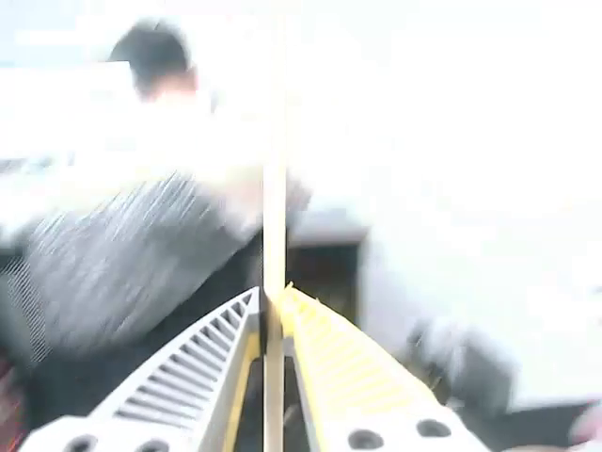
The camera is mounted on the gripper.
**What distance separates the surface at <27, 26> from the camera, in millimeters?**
Approx. 1667 millimeters

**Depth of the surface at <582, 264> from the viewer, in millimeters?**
Approx. 864 millimeters

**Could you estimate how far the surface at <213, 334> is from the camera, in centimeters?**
Approx. 10.4 centimeters

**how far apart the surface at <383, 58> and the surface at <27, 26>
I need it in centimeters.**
Approx. 137.9 centimeters

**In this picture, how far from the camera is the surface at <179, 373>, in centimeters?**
Approx. 9.0 centimeters

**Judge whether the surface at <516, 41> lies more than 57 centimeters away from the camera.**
Yes

